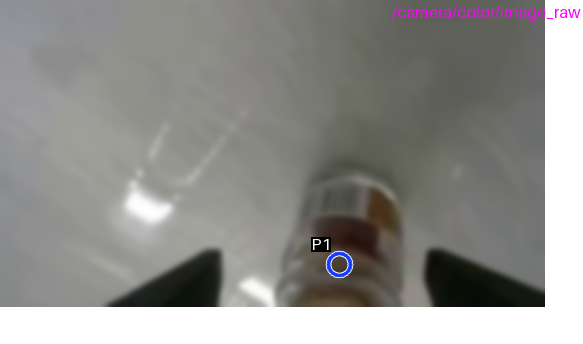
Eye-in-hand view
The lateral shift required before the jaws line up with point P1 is 0.4 cm to the right.
